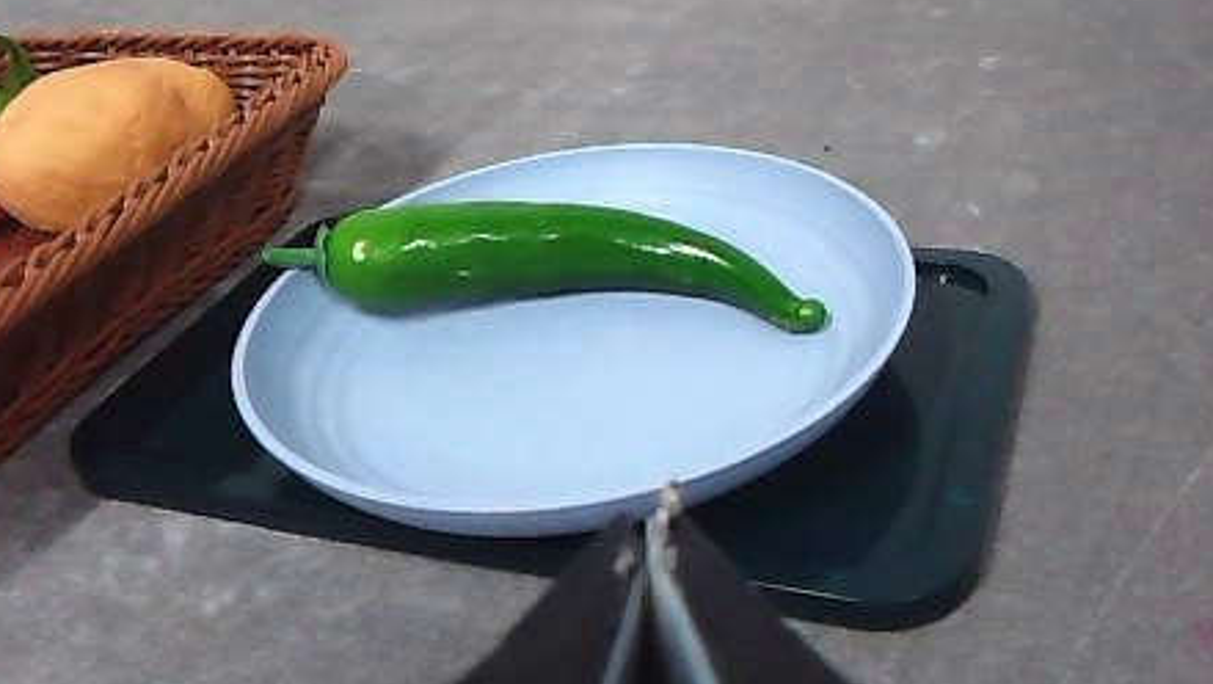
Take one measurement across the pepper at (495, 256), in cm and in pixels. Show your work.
Physical size ≈ 14.6 cm
Endpoints: (313, 246), (773, 273)
Size in pixels = √((773 - 313)² + (273 - 246)²) = 461 px
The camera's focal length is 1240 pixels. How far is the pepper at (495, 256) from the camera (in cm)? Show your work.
Depth = focal length · physical size / size in pixels = 1240 · 14.6 / 461 = 39.3 cm
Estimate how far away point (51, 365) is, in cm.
38.1
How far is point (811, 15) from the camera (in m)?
0.633
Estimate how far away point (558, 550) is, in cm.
31.4
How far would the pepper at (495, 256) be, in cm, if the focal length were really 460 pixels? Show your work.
Depth = focal length · physical size / size in pixels = 460 · 14.6 / 461 = 14.6 cm
